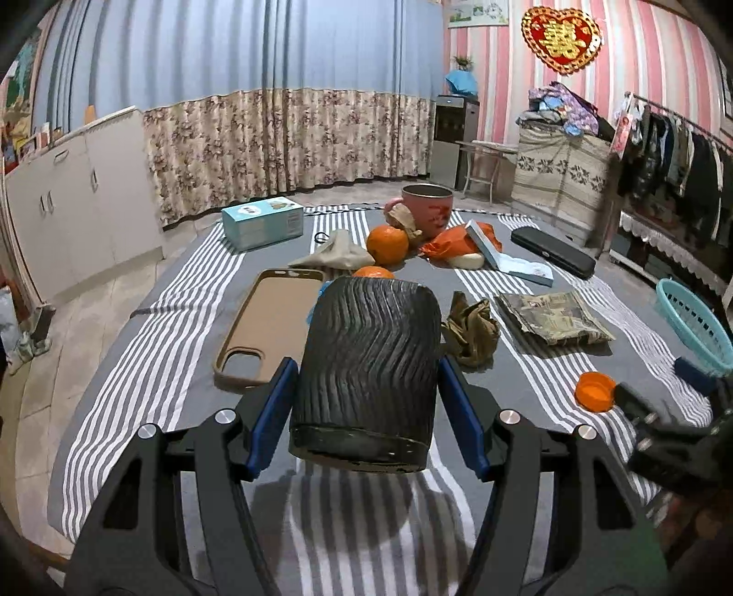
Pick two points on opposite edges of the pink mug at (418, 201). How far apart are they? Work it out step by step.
True span ~ 7.9 cm
Opposite edges: (402, 191), (448, 220)
Apparent span = sqrt((448 - 402)**2 + (220 - 191)**2) = 54 px
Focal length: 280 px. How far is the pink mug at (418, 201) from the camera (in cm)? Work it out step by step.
Depth = focal length * true span / apparent span = 280 * 7.9 / 54 = 41.0 cm
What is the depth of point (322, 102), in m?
2.053
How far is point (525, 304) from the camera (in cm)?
28.1
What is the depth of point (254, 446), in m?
0.065
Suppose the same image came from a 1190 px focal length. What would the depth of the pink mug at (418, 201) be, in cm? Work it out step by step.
Depth = focal length * true span / apparent span = 1190 * 7.9 / 54 = 174.1 cm
